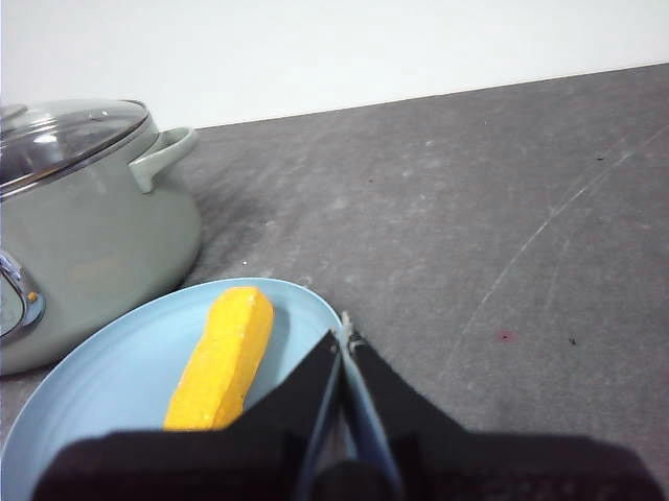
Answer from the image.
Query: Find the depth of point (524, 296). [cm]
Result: about 31.3 cm
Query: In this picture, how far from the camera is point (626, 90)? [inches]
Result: about 22.7 in
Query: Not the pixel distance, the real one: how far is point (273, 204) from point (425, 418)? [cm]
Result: about 45.3 cm
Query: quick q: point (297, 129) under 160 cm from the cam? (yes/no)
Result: yes
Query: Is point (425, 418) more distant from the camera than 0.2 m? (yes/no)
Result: no
